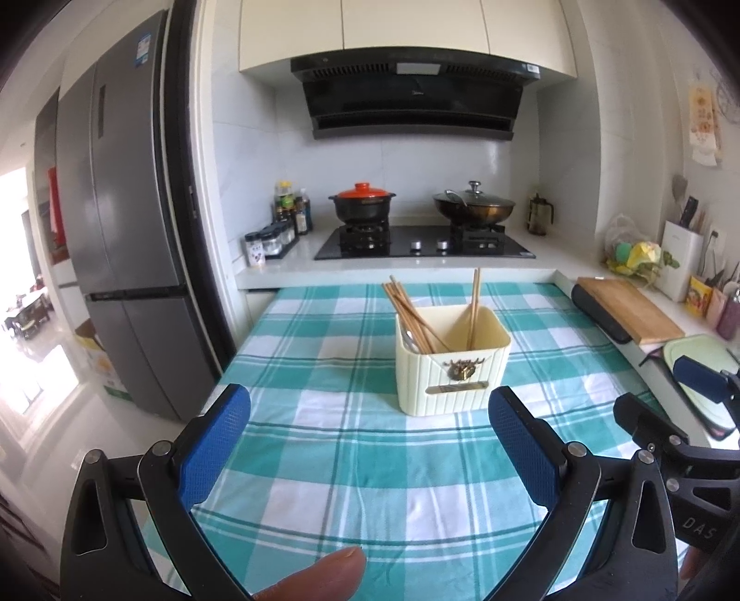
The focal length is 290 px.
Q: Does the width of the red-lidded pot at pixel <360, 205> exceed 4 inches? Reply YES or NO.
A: YES
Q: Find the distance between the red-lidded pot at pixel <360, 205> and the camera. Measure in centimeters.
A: 96 centimeters or so.
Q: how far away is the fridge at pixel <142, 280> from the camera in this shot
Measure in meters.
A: Depth: 0.82 meters.
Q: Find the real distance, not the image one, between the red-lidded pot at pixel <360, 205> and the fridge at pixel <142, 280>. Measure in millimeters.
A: approx 864 millimeters
